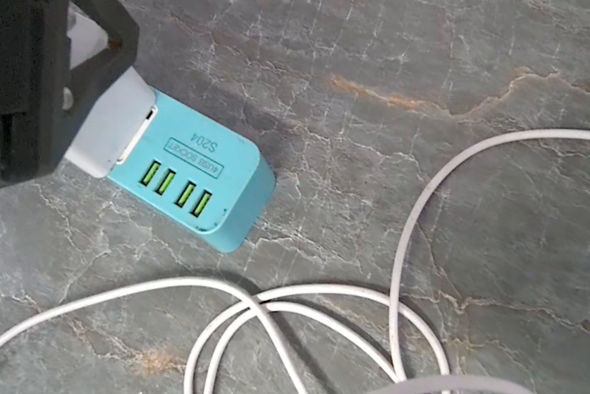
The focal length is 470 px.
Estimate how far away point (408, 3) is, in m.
0.267
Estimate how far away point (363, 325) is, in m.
0.223
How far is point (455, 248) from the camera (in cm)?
22.8
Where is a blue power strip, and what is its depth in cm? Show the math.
Position in the image: (196, 170)
Endpoints: (138, 139), (262, 211)
Apparent span = sqrt((262 - 138)^2 + (211 - 139)^2) = 143 px
Physical span ≈ 6.7 cm
Distance = focal length * physical span / apparent span = 470 * 6.7 / 143 = 22.0 cm
